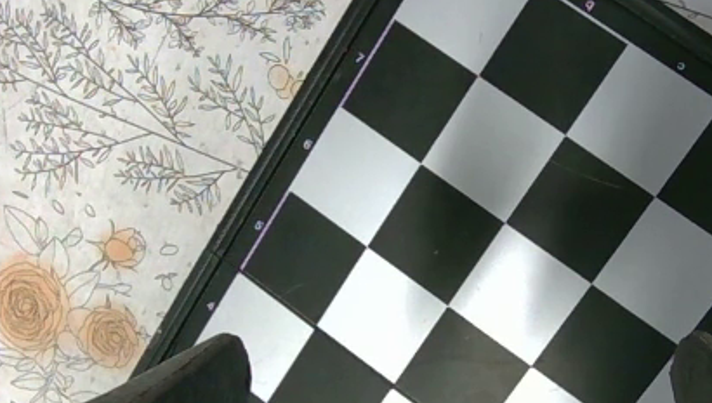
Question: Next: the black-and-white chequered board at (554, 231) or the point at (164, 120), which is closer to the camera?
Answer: The closer one is the black-and-white chequered board at (554, 231).

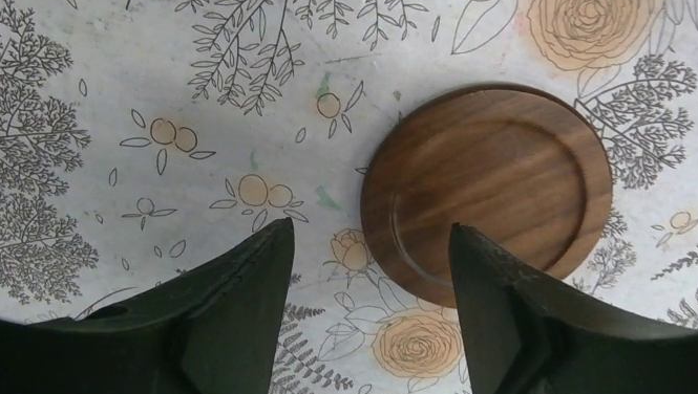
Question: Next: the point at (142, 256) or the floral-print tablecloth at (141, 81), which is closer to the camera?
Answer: The closer one is the floral-print tablecloth at (141, 81).

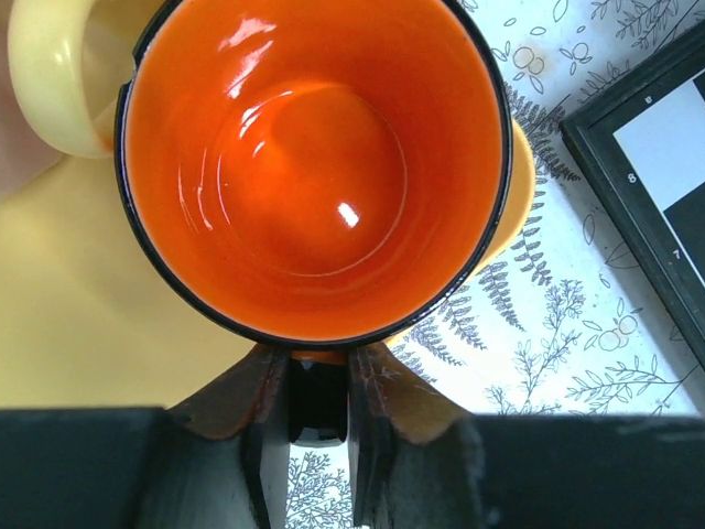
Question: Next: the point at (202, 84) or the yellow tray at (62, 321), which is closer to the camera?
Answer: The closer one is the point at (202, 84).

